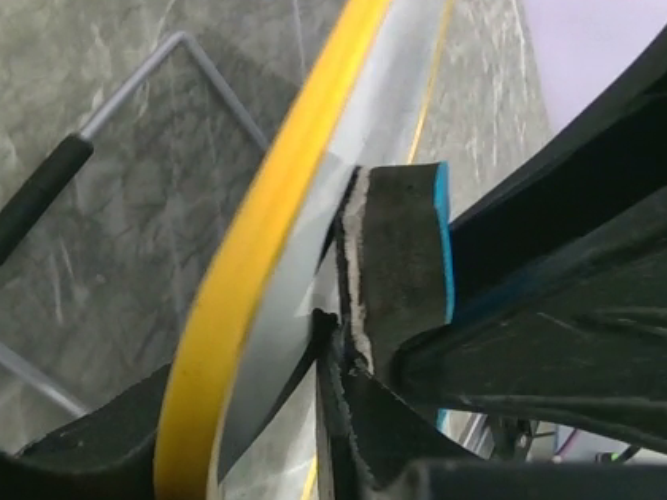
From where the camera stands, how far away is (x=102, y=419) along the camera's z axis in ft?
0.276

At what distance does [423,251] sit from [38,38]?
6.75 inches

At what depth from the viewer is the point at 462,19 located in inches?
20.55

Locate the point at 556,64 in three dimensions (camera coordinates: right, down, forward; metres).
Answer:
(0.252, -0.211, 0.720)

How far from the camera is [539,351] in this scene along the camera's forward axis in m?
0.111

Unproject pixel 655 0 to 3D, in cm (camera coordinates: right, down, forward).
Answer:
(32.5, -25.2, 64.6)

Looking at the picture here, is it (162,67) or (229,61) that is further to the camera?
(229,61)

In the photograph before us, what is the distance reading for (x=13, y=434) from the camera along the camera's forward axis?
0.190 metres

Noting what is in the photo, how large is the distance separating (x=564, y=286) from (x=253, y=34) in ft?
0.782

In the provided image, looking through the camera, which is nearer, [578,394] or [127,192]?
[578,394]

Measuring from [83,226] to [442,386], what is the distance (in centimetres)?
15.3

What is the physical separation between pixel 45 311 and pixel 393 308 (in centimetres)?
14.5

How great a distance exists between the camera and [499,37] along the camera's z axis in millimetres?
590

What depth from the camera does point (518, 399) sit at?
11.6cm

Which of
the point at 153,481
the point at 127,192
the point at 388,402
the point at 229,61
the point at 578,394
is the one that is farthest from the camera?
the point at 229,61

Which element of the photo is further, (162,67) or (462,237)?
(162,67)

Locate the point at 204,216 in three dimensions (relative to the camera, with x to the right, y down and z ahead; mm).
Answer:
(-56, -14, 266)

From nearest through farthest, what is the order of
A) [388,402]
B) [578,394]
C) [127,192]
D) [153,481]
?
[153,481] → [388,402] → [578,394] → [127,192]

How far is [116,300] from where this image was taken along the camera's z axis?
0.742ft

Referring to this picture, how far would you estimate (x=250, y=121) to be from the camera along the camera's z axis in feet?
0.957

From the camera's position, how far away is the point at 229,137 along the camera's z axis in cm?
28.2

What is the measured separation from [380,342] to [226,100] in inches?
7.80

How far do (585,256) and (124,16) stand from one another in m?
0.204
